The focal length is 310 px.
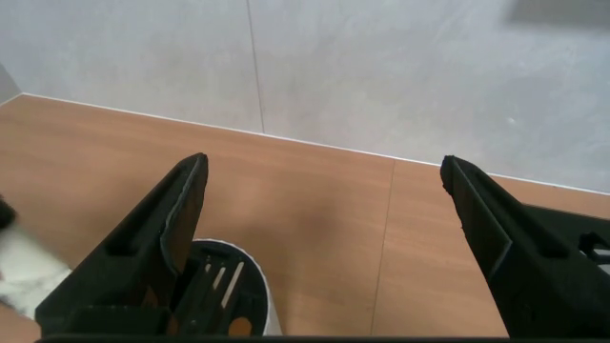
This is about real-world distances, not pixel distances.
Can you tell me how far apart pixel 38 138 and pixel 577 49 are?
1150mm

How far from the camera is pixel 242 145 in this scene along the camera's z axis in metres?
0.714

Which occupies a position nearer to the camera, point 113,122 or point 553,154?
point 553,154

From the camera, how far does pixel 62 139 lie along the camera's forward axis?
79.2cm

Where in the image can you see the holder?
(233, 286)

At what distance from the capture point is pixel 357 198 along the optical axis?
58.8 cm

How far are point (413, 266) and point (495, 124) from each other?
310mm

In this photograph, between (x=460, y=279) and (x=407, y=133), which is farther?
(x=407, y=133)

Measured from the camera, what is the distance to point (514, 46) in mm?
471

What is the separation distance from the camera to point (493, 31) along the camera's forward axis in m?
0.466

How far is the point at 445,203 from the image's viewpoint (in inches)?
22.33

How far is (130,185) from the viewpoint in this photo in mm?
645

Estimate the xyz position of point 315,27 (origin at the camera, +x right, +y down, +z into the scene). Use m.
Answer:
(0.021, -0.247, 0.533)

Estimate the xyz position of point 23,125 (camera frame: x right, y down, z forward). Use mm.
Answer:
(-763, -123, 842)

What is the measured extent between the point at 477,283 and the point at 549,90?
1.096 ft

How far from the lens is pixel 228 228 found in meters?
0.546

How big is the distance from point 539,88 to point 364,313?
457mm
